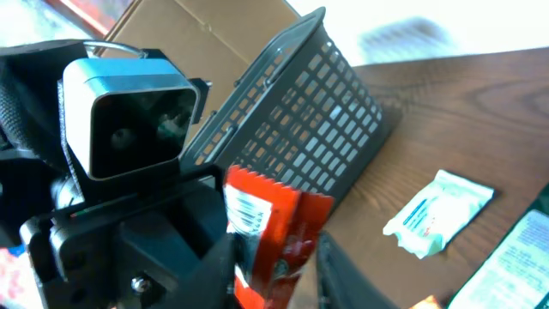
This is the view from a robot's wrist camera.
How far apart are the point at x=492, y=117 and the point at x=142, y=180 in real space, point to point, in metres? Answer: 0.493 m.
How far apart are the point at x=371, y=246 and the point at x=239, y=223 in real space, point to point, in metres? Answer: 0.418 m.
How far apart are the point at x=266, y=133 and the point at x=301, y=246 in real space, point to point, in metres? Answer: 0.381 m.
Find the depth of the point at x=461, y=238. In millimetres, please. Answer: 353 mm.
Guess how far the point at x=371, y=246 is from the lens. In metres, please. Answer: 0.451 m.
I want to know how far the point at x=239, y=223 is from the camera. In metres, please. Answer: 0.092 m.
